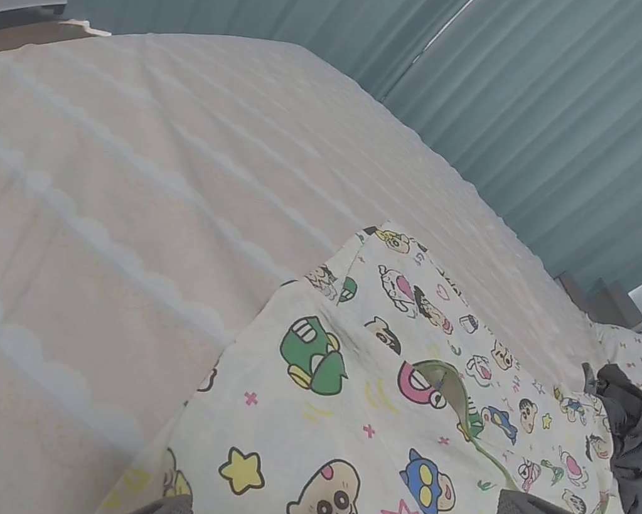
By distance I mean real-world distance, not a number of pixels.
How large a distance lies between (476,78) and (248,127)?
1.20 meters

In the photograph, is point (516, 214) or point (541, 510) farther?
point (516, 214)

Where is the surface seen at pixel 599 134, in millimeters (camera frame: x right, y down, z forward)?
(1164, -602, 1123)

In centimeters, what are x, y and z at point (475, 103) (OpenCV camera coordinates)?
(61.0, -65.4, 123.6)

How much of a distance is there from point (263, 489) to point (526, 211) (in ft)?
5.39

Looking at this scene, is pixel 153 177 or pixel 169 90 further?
pixel 169 90

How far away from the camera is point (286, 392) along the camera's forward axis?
0.545 ft

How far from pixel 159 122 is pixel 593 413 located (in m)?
0.71

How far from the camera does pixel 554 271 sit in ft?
5.11

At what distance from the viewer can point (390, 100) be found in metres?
1.32

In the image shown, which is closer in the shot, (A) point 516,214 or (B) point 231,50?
(B) point 231,50

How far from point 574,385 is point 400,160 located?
0.59 metres

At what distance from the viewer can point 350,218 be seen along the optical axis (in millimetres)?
367

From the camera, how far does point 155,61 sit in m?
0.39

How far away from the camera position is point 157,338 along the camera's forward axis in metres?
0.15

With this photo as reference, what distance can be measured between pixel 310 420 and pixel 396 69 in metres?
1.41

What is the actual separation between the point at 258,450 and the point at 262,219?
0.610ft

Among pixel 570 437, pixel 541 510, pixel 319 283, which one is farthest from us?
pixel 570 437

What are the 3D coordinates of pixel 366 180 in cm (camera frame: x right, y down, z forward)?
(6.5, -11.4, 48.2)

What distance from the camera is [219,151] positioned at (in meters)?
0.31

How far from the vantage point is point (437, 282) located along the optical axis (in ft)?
1.23

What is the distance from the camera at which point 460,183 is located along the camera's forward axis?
1.01 meters

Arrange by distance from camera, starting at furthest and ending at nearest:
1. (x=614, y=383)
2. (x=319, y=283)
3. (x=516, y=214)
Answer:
(x=516, y=214), (x=614, y=383), (x=319, y=283)
